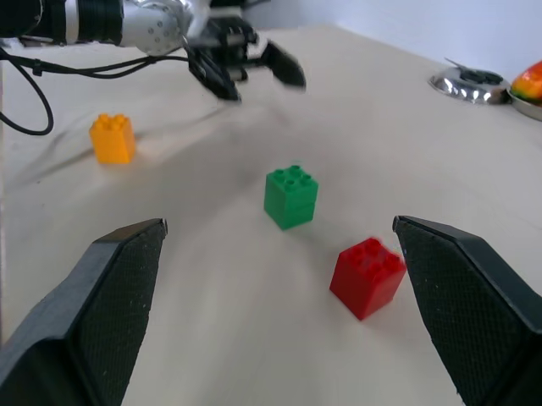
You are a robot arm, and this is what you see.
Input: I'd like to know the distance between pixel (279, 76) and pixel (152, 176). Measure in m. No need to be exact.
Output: I'd say 0.18 m.
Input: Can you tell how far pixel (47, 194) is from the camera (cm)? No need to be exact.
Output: Roughly 29 cm from the viewpoint.
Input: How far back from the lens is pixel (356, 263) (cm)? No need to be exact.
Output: Estimated at 21 cm.
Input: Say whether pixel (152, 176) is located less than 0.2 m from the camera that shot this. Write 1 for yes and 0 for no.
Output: 0
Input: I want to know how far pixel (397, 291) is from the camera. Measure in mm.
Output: Depth: 233 mm.
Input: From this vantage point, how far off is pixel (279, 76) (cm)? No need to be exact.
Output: Looks like 38 cm.
